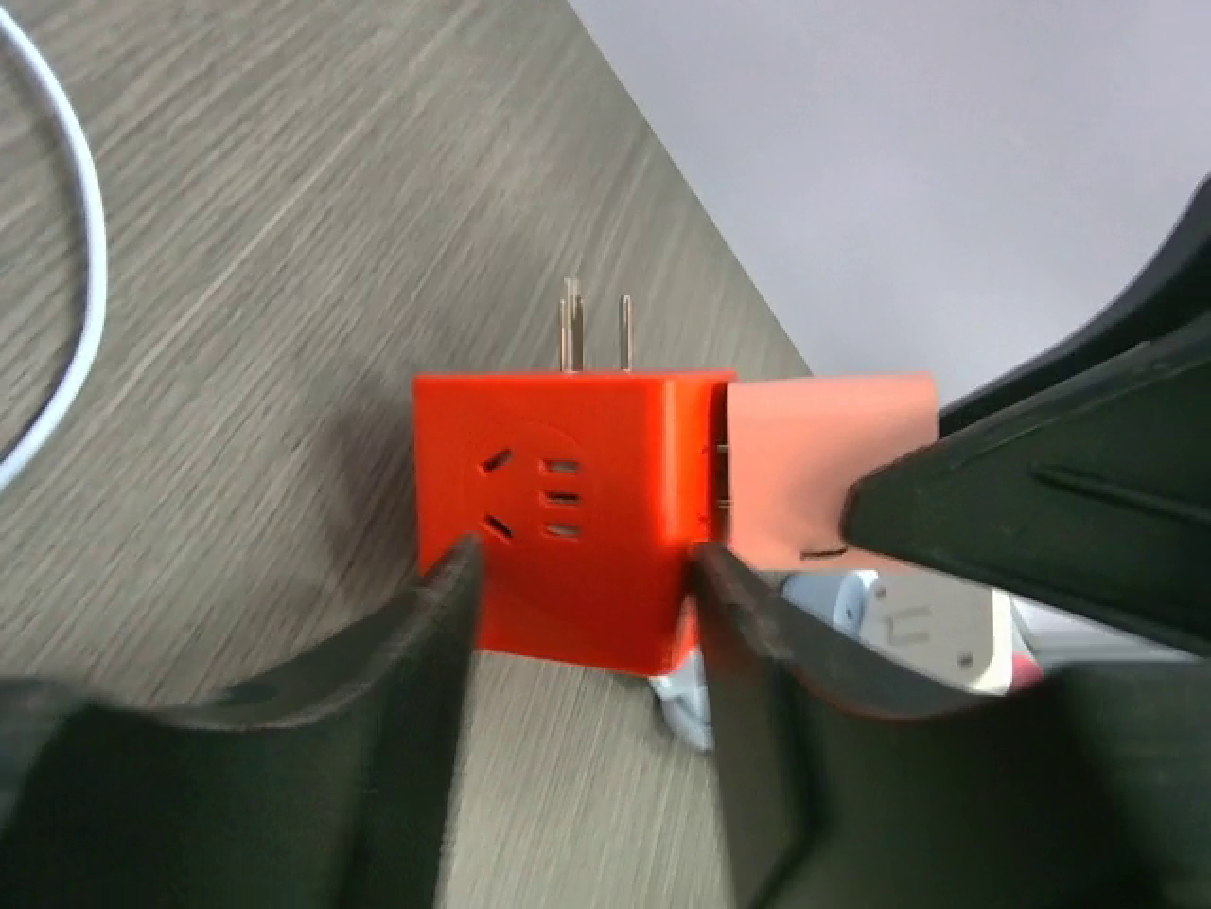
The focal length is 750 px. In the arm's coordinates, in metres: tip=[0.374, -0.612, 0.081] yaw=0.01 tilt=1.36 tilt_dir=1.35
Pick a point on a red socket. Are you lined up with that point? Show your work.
Red socket: at (566, 523)
Going straight down, the gripper lands at: (590, 549)
Gap right in the image ≈ -0.009 m
Gap up in the image ≈ 0.003 m
Image right, in the arm's axes = (cos(yaw), sin(yaw)) = (cos(0.01), sin(0.01)) = (1.000, 0.010)
Image up, in the arm's axes = (-sin(yaw), cos(yaw)) = (-0.010, 1.000)
Move = gap right * image right + gap up * image up = -0.009 * (1.000, 0.010) + 0.003 * (-0.010, 1.000) = (-0.009, 0.003) m
New position = tip + move = (0.374, -0.612) + (-0.009, 0.003) = (0.365, -0.609) m
Distance to move = sqrt((-0.009)^2 + 0.003^2) = 0.009 m
Lined up (within 0.02 m)? 0.009 < 0.02, so yes
